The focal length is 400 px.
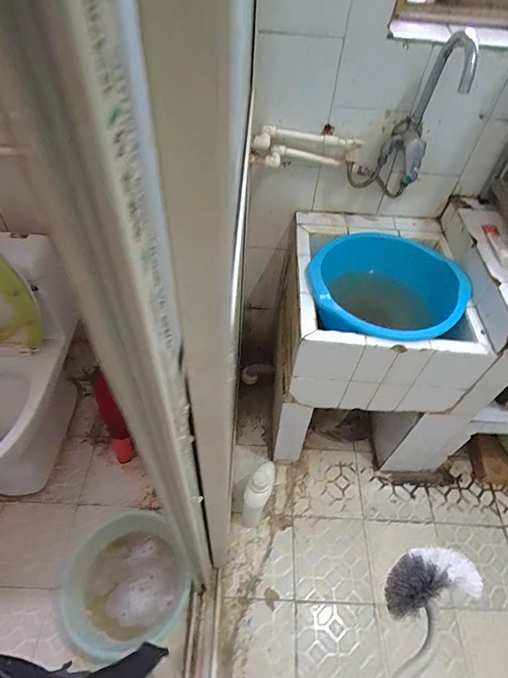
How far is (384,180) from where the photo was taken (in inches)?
47.24

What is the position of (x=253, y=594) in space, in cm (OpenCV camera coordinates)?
(-0.1, 84.5, 131.1)

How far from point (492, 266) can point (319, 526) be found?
3.449 ft

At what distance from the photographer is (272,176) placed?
1170 millimetres

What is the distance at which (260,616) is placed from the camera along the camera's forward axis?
127.8 cm

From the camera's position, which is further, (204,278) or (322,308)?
(322,308)

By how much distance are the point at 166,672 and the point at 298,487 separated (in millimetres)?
701

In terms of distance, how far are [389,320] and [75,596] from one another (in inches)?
51.36

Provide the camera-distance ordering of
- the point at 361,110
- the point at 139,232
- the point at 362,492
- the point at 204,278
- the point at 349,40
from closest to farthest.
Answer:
the point at 139,232 → the point at 204,278 → the point at 349,40 → the point at 361,110 → the point at 362,492

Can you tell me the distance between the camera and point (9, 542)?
137.0cm

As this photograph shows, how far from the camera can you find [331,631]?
4.154 ft

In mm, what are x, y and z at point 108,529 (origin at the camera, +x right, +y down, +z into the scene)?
(-498, 651, 1358)

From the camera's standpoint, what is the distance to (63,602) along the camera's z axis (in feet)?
4.12

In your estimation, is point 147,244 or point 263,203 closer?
point 147,244

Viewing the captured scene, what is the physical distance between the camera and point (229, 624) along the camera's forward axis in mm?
1260

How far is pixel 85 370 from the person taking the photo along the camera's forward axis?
183.4 centimetres

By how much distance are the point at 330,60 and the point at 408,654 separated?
1.69 meters

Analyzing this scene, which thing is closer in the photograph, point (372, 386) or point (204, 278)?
point (204, 278)

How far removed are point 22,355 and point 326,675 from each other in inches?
55.05

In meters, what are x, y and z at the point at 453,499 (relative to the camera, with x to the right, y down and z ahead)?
(0.778, 0.627, 1.549)

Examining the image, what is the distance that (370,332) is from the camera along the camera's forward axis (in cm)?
99.0

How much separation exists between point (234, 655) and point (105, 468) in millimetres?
781

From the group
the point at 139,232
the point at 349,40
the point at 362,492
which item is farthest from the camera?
the point at 362,492
